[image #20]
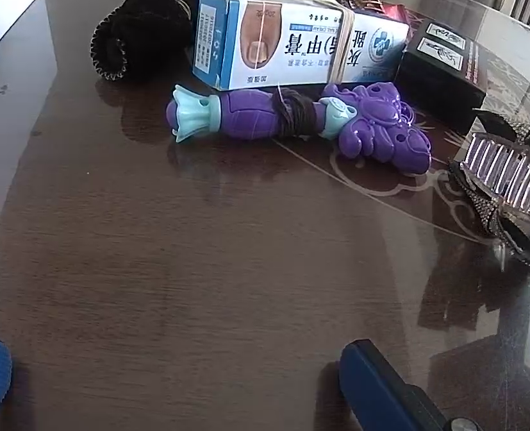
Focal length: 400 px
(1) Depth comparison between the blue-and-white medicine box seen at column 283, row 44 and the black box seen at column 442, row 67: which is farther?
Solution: the black box
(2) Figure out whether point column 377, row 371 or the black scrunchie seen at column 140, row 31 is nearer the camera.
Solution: point column 377, row 371
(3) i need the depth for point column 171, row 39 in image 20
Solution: ~7.5 inches
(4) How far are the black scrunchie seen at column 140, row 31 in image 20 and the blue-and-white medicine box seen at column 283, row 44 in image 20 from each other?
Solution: ~2.9 inches
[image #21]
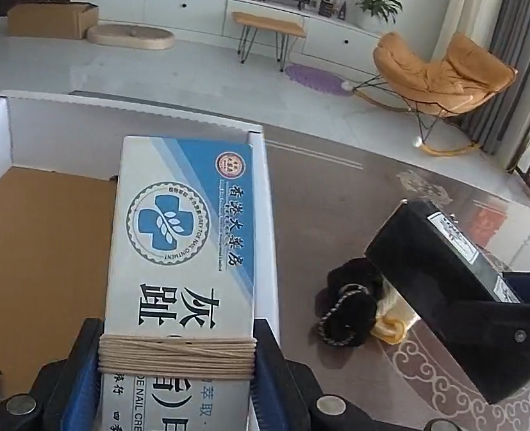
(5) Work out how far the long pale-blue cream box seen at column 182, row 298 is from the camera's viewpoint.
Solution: ~4.1 inches
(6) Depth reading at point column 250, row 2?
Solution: ~96.4 inches
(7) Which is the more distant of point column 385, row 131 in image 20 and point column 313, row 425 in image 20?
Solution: point column 385, row 131 in image 20
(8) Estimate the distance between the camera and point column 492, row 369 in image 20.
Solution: ~5.1 inches
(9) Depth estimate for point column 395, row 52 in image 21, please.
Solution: ~81.6 inches
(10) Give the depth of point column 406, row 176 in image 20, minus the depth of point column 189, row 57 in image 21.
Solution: -87.3 inches
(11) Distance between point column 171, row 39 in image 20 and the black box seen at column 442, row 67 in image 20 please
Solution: ~6.2 inches
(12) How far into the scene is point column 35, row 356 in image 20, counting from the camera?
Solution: ~4.1 inches
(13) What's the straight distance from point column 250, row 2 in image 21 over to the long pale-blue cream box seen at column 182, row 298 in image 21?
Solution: ~109.1 inches
